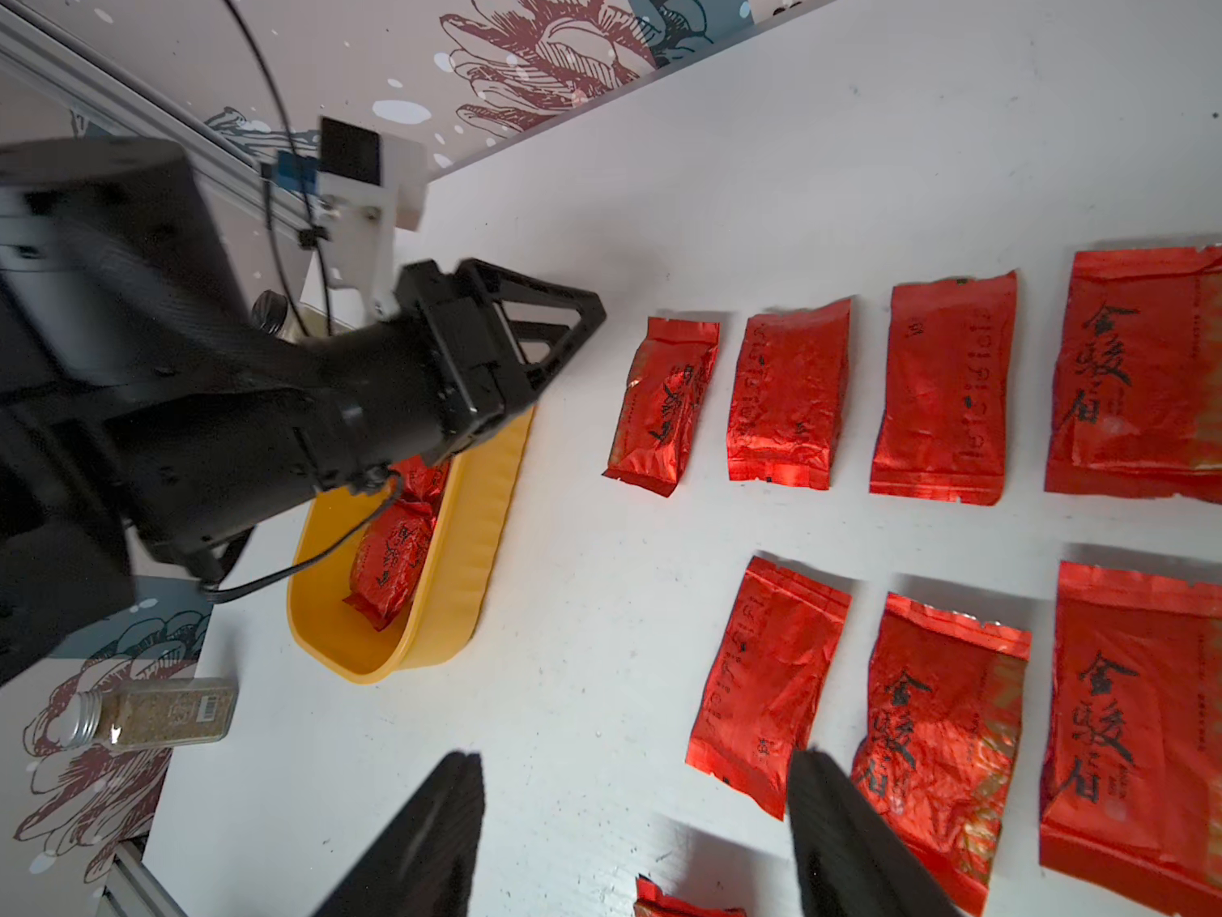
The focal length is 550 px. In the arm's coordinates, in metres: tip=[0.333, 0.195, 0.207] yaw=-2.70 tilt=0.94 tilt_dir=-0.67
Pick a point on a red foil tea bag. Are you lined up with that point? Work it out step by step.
Red foil tea bag: at (1143, 798)
Where the gripper would land if it went straight down: (854, 719)
Gap right in the image ≈ 0.095 m
Gap up in the image ≈ -0.019 m
Image right, in the arm's axes = (cos(yaw), sin(yaw)) = (cos(-2.70), sin(-2.70)) = (-0.904, -0.427)
Image up, in the arm's axes = (-sin(yaw), cos(yaw)) = (0.427, -0.904)
Move = gap right × image right + gap up × image up = 0.095 × (-0.904, -0.427) + (-0.019) × (0.427, -0.904) = (-0.094, -0.023) m
New position = tip + move = (0.333, 0.195) + (-0.094, -0.023) = (0.239, 0.172) m
Distance to move = √((-0.094)² + (-0.023)²) = 0.097 m
Lined up (within 0.02 m)? 0.097 ≥ 0.02, so no
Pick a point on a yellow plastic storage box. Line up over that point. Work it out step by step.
Yellow plastic storage box: at (425, 636)
Where the gripper would land if it went straight down: (854, 719)
Gap right in the image ≈ -0.251 m
Gap up in the image ≈ 0.038 m
Image right, in the arm's axes = (cos(yaw), sin(yaw)) = (cos(-2.70), sin(-2.70)) = (-0.904, -0.427)
Image up, in the arm's axes = (-sin(yaw), cos(yaw)) = (0.427, -0.904)
Move = gap right × image right + gap up × image up = -0.251 × (-0.904, -0.427) + 0.038 × (0.427, -0.904) = (0.243, 0.073) m
New position = tip + move = (0.333, 0.195) + (0.243, 0.073) = (0.576, 0.268) m
Distance to move = √(0.243² + 0.073²) = 0.254 m
Lined up to begin with (within 0.02 m)? 0.254 ≥ 0.02, so no
